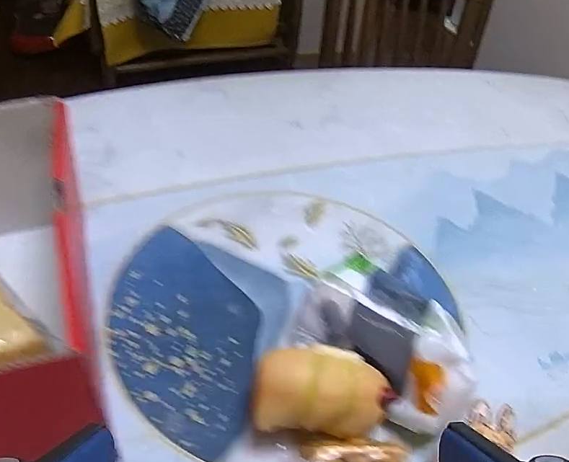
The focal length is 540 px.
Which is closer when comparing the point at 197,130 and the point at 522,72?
the point at 197,130

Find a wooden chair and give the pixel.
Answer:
[407,15]

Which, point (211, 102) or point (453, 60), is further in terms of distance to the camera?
point (453, 60)

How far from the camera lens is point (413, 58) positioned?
129.7cm

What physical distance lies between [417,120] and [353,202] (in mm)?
179

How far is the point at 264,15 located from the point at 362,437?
6.227 ft

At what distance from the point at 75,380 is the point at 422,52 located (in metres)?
1.28

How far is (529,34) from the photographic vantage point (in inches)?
43.48

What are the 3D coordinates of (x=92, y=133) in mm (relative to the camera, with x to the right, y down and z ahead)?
(-181, -96, 487)

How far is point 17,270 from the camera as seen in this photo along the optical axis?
1.150ft

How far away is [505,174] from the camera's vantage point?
0.52m

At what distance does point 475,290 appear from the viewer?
39.0 centimetres

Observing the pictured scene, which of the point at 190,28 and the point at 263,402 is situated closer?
the point at 263,402

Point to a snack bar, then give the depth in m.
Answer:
[356,458], 0.262 m

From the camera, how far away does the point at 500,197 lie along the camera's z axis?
0.48 metres

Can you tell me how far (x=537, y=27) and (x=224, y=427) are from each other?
1158 millimetres

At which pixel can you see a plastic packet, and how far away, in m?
[378,325], 0.292 m

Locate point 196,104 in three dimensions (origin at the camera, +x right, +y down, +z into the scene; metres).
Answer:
(-0.090, -0.132, 0.543)

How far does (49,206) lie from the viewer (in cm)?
37.2

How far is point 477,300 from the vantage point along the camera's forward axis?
381 mm
